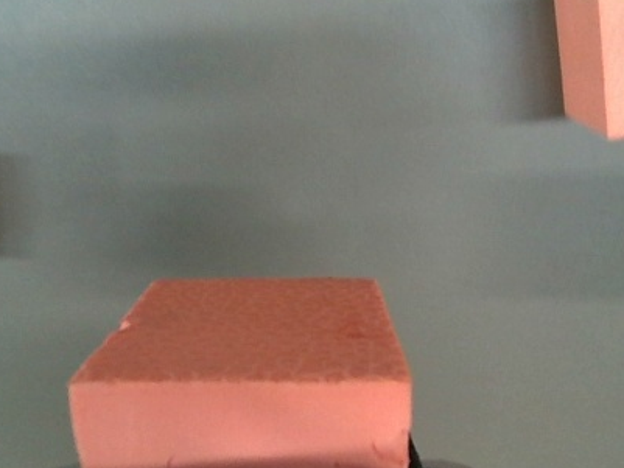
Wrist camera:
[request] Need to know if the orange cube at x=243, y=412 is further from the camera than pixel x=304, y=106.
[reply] No.
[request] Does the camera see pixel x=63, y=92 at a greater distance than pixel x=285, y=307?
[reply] Yes.
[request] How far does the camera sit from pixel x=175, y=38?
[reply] Around 0.297 meters.
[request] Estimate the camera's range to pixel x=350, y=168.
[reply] Around 0.309 meters.
